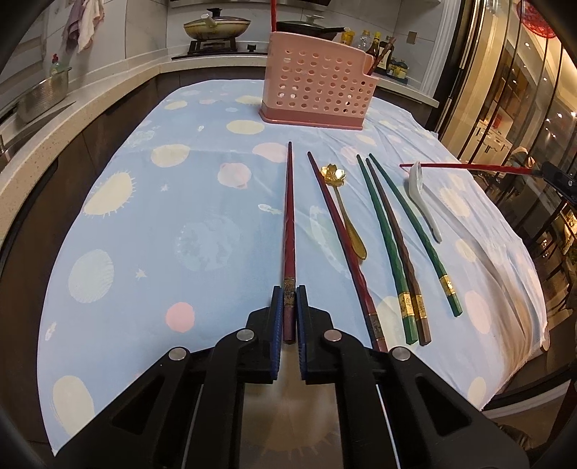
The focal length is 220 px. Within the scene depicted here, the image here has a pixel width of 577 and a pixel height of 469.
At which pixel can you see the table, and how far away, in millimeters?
(162, 235), 152 millimeters

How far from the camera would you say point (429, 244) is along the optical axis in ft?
0.604

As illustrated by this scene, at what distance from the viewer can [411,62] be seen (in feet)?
2.925

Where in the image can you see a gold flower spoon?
[343,209]

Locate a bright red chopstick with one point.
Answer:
(465,166)

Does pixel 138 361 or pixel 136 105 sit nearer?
pixel 138 361

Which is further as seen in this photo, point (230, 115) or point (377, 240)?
point (230, 115)

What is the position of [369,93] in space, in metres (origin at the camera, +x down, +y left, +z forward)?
(-0.238, -0.137, 0.305)

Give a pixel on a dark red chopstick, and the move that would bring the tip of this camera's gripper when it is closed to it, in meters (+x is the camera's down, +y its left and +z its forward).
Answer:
(289,224), offset (-0.043, -0.001, 0.043)

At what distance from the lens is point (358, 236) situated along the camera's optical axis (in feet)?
0.588

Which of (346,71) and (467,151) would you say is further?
(467,151)

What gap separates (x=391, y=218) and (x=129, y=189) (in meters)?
0.262

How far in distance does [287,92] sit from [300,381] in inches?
13.14

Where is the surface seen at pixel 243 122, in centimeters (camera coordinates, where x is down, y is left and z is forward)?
(-16.4, 6.6, 29.4)

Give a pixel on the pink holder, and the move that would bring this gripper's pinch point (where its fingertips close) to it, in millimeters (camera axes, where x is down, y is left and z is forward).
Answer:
[317, 90], offset (-250, -43, 150)

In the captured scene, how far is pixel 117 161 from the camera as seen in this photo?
0.203 meters

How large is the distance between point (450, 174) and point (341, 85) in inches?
9.99

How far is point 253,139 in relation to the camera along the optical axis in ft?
0.861

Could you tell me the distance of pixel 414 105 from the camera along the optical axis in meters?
0.853

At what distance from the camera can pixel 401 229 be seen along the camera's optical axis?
0.198 metres

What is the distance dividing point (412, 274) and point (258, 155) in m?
0.198

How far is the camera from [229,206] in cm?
18.1

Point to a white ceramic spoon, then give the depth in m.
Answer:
(416, 190), 0.233 m
